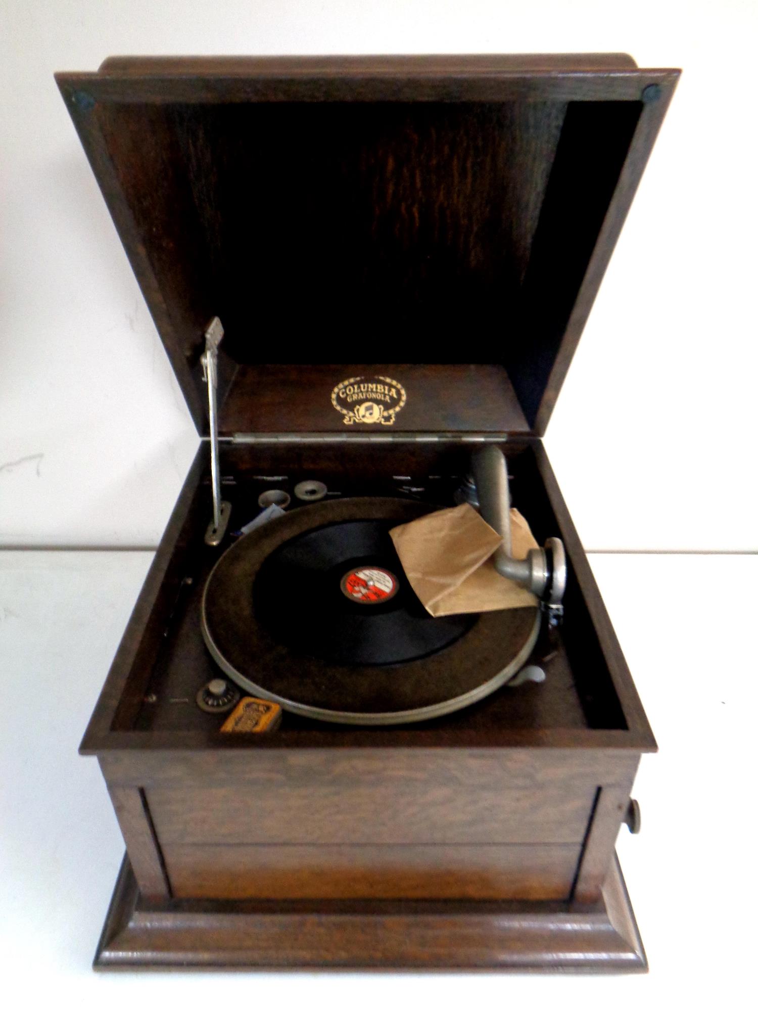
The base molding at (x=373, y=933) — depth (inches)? Its depth is about 29.4 in.
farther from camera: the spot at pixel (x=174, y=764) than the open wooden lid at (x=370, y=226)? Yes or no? No
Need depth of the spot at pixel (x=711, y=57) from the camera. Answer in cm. That's 85.9 cm.
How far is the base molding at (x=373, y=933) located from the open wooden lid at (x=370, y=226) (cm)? Roughly 59.7 cm.
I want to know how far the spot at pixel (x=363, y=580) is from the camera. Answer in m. That's 0.838 m.
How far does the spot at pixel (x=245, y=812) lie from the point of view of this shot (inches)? Somewhere near 27.5 in.
